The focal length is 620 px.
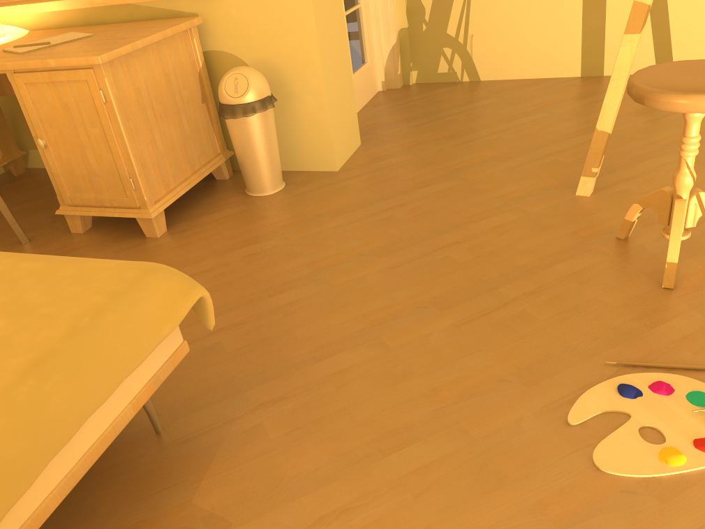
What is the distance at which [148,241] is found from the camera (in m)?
2.48

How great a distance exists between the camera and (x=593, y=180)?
2281 mm

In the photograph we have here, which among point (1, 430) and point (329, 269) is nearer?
point (1, 430)

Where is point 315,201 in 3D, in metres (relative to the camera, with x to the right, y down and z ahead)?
(-0.15, -0.26, 2.59)

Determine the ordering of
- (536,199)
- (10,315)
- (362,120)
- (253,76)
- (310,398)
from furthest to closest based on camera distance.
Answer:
(362,120) > (253,76) > (536,199) > (310,398) > (10,315)

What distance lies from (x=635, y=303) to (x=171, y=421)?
1289mm

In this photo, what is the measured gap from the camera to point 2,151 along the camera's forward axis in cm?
328

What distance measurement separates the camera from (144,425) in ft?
5.12

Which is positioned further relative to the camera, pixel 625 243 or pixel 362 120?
pixel 362 120

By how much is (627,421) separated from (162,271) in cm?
108

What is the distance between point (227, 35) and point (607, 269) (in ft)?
6.01

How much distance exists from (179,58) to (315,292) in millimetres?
1261

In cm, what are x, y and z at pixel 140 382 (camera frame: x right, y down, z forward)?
(-46, 26, 136)

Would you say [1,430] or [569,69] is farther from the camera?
[569,69]

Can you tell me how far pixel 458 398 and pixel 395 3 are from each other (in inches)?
114

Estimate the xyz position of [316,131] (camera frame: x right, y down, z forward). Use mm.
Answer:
(-161, -596, 2776)

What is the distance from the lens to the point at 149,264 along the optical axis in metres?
1.39

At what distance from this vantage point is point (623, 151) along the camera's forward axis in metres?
2.62

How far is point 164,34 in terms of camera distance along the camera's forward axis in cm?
241

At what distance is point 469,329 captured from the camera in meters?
1.72

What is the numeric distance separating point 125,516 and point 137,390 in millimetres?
268

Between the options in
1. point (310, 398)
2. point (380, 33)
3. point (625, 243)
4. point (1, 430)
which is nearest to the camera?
point (1, 430)

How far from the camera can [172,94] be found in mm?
2548
